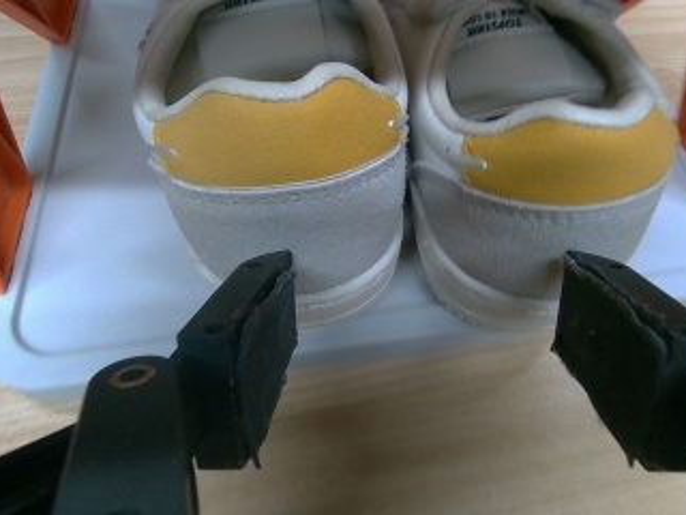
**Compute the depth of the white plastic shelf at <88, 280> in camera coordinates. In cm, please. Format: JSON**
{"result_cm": 14.3}

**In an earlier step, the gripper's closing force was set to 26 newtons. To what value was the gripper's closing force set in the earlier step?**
The gripper's closing force was set to 26 newtons.

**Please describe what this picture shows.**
A pair of pale shoes with yellow heel panels rests on a white surface with orange parts near its edges, above a wood-grain surface, with two black gripper jaws in the foreground.

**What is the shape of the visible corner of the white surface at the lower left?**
Rounded

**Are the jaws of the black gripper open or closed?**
Open

